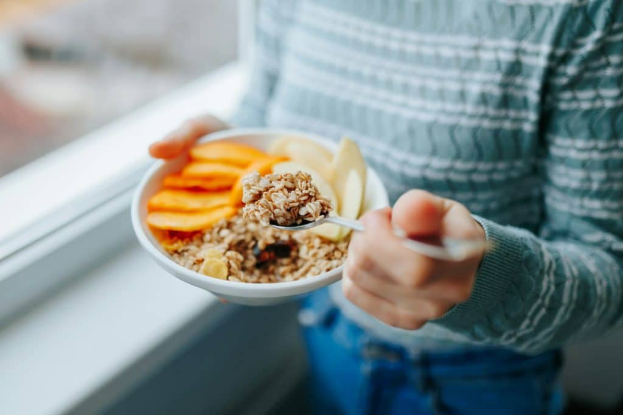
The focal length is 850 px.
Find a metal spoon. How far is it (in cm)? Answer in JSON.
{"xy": [416, 246], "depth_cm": 44.6}
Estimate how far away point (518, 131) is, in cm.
59.2
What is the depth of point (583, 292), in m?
0.559
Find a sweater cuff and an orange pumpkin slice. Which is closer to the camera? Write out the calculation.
Sweater cuff: at (487, 278), depth ~ 50.8 cm
Orange pumpkin slice: at (188, 219), depth ~ 56.3 cm
Compare the depths: 50.8 < 56.3
Closer: sweater cuff
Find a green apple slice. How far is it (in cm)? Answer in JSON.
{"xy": [343, 174], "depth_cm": 57.4}
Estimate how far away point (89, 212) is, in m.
0.726
